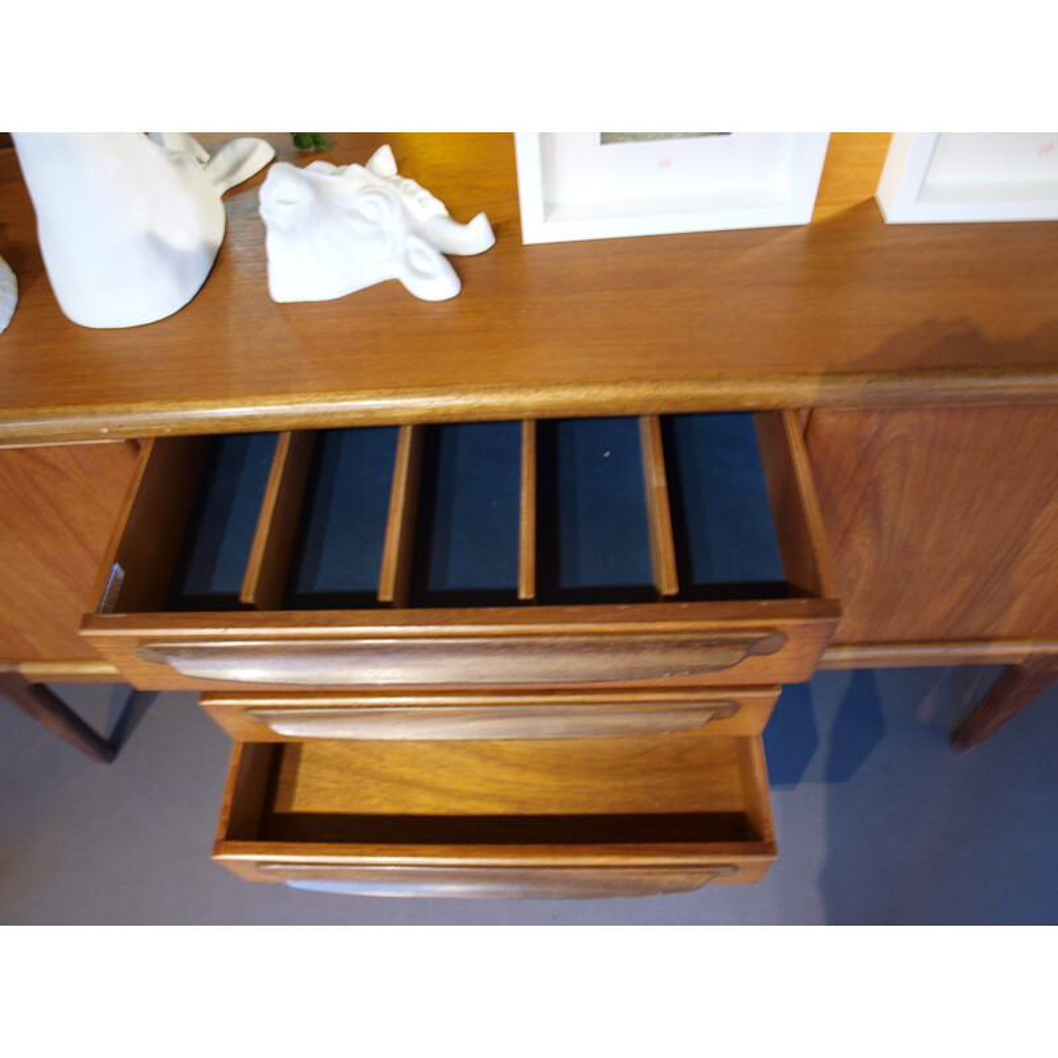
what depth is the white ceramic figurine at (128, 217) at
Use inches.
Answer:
33.9
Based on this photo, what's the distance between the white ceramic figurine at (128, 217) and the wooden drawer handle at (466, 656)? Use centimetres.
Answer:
37.6
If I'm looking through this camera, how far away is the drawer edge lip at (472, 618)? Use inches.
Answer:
32.4
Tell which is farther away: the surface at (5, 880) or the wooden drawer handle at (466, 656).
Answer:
surface at (5, 880)
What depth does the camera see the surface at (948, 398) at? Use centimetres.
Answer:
83.5
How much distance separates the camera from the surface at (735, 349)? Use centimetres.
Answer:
85.3
